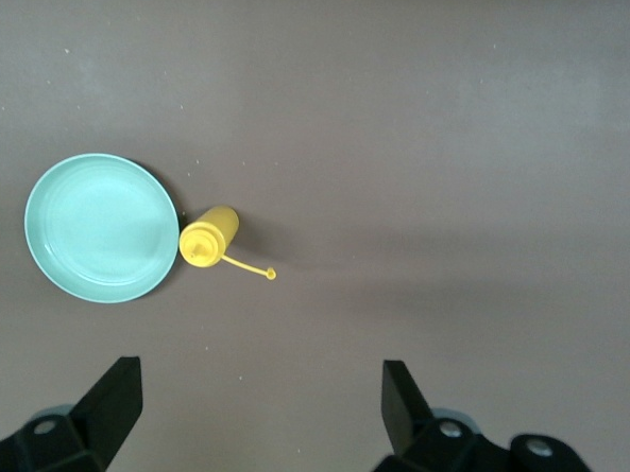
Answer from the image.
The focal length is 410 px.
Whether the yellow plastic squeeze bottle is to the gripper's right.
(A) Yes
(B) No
B
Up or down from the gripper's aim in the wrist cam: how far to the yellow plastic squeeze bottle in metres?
0.011m up
